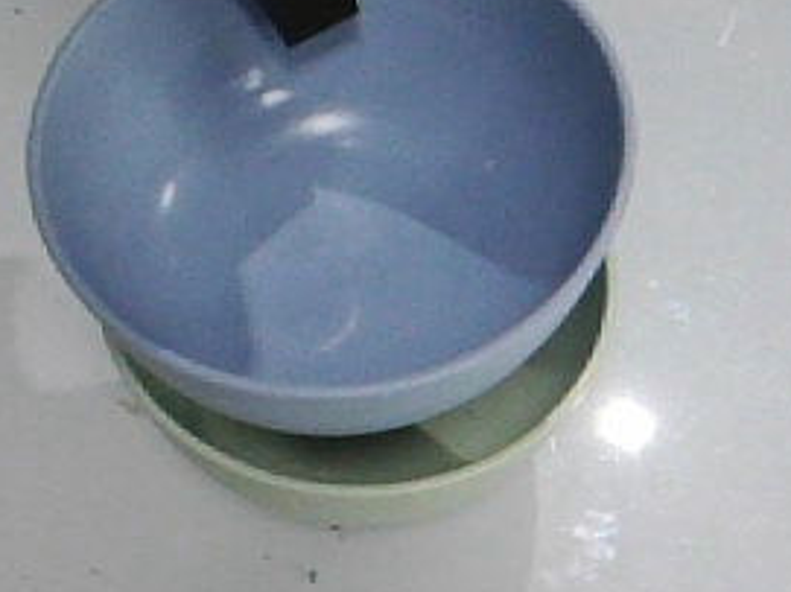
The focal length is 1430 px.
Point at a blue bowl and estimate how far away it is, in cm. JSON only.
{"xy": [342, 228], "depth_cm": 39.0}
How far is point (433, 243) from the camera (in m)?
0.383
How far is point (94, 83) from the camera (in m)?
0.346
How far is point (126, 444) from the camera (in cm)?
41.2
